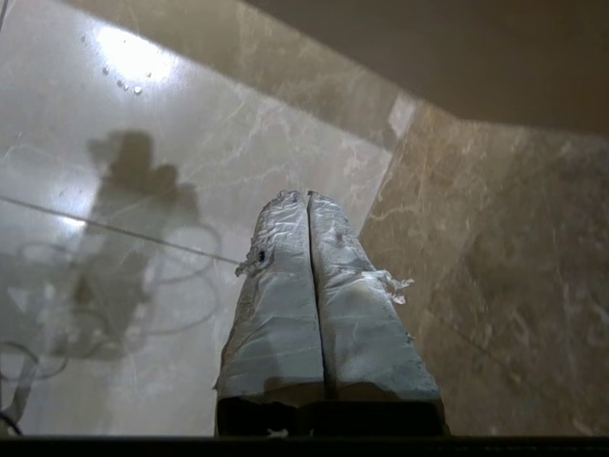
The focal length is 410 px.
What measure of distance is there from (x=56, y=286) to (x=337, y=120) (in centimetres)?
46.4

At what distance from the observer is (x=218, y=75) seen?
538 millimetres

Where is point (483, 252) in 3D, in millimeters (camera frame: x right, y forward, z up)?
(206, 492, -28)

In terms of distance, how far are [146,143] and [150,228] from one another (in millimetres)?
117

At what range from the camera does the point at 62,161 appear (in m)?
0.494

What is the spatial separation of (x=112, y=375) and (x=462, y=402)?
490mm

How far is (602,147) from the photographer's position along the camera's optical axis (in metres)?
0.412

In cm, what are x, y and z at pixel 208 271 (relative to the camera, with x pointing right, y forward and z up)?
(-14.5, 61.1, -6.6)

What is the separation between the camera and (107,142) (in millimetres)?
508

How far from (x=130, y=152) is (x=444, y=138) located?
0.431m

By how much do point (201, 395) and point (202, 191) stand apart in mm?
349

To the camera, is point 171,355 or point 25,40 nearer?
point 25,40

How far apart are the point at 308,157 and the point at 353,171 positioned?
0.079 metres

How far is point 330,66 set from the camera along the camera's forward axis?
0.592 m

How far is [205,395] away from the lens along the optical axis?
0.680 metres

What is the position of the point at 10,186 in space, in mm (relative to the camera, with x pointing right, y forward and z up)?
(-365, 479, 52)

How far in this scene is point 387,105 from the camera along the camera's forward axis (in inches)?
25.31

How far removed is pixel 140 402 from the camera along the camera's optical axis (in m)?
0.638

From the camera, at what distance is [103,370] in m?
0.598

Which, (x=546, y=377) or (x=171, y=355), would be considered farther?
(x=171, y=355)
